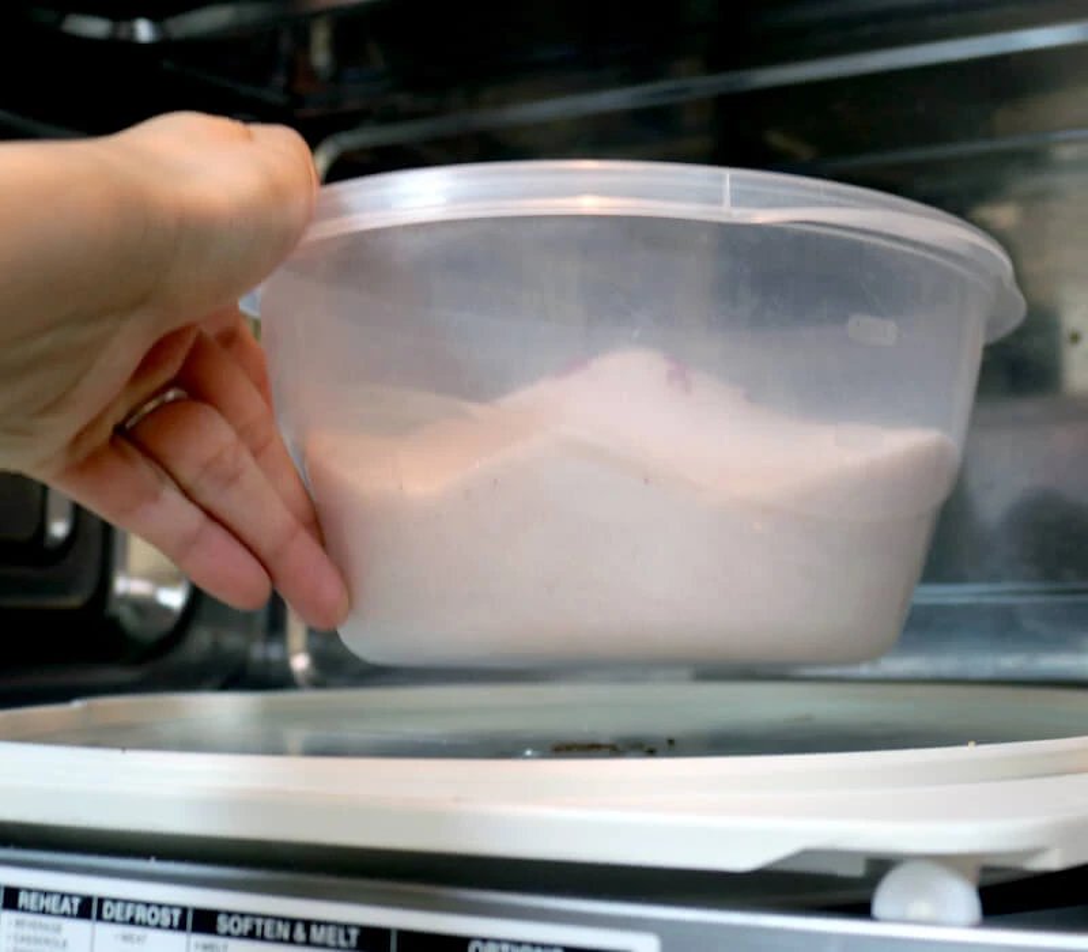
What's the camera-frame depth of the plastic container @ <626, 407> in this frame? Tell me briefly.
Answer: 40.7 cm.
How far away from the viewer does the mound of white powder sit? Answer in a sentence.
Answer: That's 41.3 cm.
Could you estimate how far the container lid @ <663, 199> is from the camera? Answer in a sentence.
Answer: I'd estimate 39.7 cm.
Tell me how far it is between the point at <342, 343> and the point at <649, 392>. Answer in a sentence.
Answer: That's roughly 7.8 cm.
